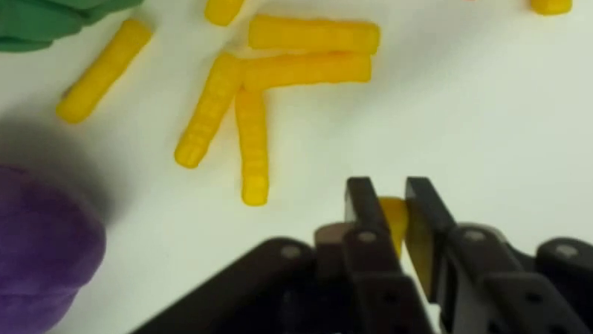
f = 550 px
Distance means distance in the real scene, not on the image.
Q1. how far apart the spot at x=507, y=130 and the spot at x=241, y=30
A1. 12.7cm.

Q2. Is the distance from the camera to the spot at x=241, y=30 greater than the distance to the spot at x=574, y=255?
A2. Yep.

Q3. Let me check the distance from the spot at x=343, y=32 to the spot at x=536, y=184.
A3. 11.9cm.

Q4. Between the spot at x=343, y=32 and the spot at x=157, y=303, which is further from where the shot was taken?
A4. The spot at x=157, y=303.

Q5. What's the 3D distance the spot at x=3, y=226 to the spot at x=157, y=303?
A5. 10.4cm.

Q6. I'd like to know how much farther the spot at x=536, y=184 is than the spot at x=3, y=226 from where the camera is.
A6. 6.0cm.

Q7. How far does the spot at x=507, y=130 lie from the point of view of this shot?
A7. 24.7cm.

